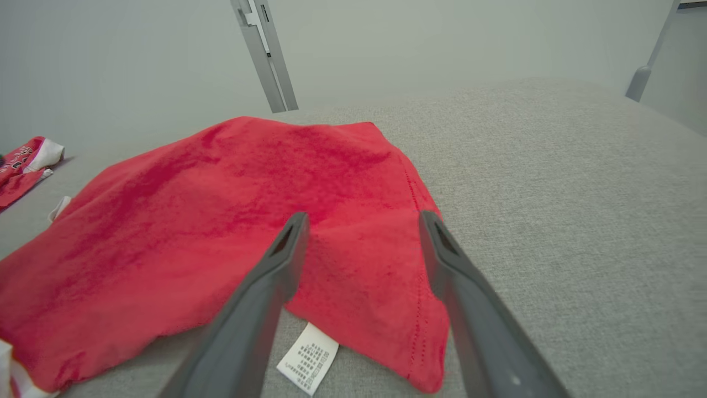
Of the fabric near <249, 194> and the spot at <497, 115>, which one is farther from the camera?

the spot at <497, 115>

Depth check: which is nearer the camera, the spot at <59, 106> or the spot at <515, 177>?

the spot at <515, 177>

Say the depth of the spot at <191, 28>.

approximately 24.8 in

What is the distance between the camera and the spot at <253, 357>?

approximately 2.4 in

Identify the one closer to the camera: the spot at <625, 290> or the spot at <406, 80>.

the spot at <625, 290>

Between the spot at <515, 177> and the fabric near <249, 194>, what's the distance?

approximately 8.8 in

